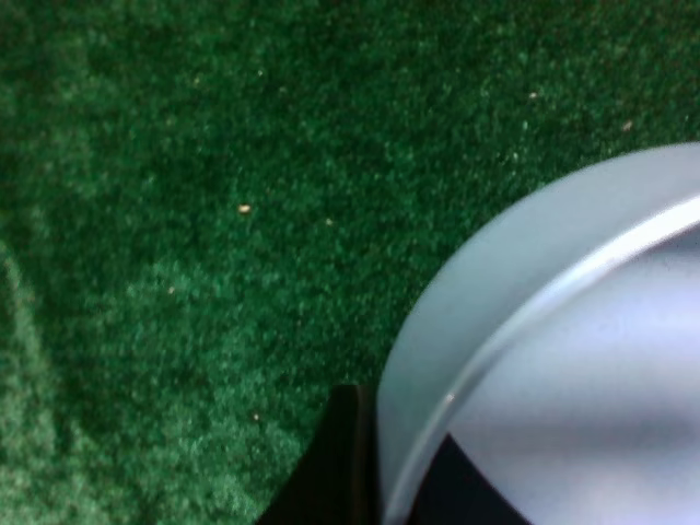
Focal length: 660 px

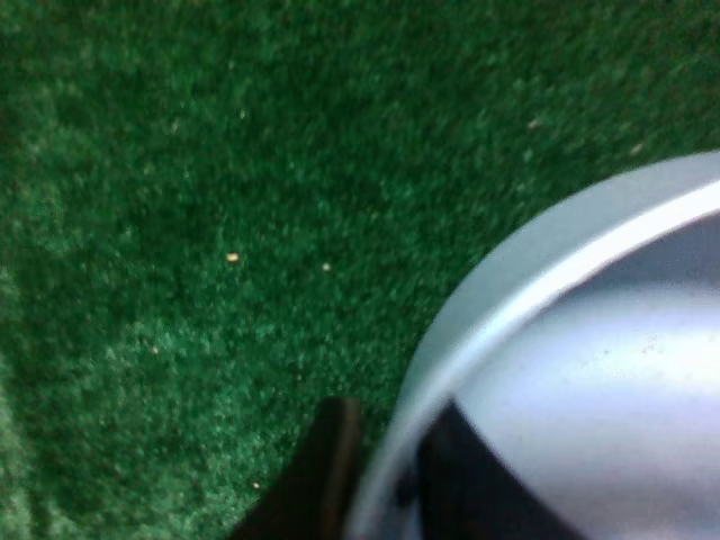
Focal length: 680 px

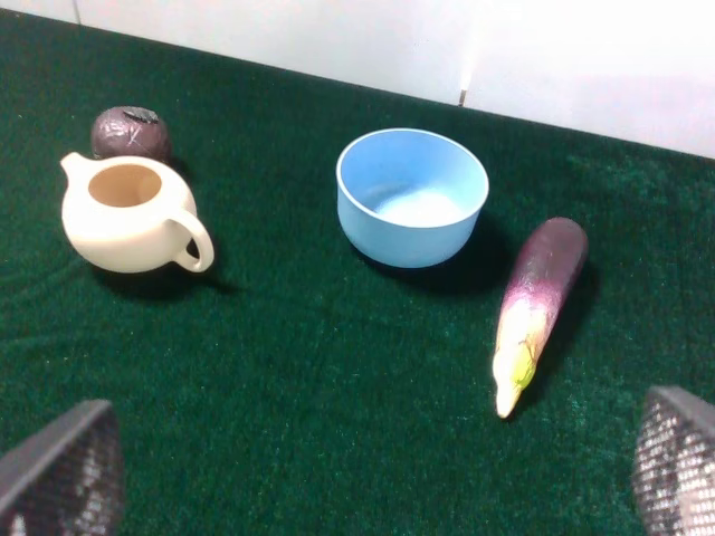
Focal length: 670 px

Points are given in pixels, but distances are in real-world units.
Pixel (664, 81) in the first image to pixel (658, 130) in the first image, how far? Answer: 9 mm.
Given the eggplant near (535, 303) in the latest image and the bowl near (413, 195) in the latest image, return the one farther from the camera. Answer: The bowl.
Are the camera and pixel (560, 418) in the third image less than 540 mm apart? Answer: Yes.
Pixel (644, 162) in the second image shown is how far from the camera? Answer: 125 mm.
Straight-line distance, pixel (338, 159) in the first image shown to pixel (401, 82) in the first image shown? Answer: 20 mm.
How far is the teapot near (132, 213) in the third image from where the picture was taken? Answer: 447 mm.
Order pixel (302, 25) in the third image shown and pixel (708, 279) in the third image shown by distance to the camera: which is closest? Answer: Pixel (708, 279) in the third image shown.
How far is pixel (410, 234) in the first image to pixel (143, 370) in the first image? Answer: 70 mm.
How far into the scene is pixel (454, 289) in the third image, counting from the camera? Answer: 502 mm.
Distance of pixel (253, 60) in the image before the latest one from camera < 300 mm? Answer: Yes.
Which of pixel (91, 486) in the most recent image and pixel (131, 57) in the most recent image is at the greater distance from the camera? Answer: Pixel (131, 57) in the most recent image.
